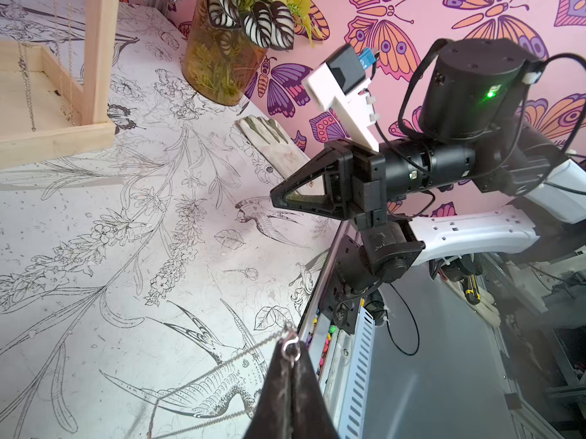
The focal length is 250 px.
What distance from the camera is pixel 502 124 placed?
21.9 cm

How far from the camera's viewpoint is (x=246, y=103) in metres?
0.639

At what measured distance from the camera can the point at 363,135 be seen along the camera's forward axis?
22.6 centimetres

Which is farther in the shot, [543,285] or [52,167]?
[543,285]

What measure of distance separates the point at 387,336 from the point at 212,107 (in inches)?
22.31

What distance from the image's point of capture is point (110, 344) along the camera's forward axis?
0.235 metres

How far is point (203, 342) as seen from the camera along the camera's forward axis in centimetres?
28.2

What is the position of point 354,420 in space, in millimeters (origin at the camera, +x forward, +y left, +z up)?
(329, -81, -247)

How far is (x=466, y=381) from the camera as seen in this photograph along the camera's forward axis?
51.7 centimetres

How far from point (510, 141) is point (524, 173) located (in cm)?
3.6

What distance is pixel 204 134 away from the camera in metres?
0.476

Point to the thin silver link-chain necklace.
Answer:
(290, 348)

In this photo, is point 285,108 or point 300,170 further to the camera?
point 285,108

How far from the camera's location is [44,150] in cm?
27.8

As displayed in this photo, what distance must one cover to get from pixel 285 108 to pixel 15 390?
2.199 feet

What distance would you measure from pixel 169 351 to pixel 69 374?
79 mm

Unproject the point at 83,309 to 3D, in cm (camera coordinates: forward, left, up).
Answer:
(23.7, 20.1, -8.1)

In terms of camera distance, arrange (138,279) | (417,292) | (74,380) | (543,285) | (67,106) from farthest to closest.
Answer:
(543,285)
(417,292)
(67,106)
(138,279)
(74,380)
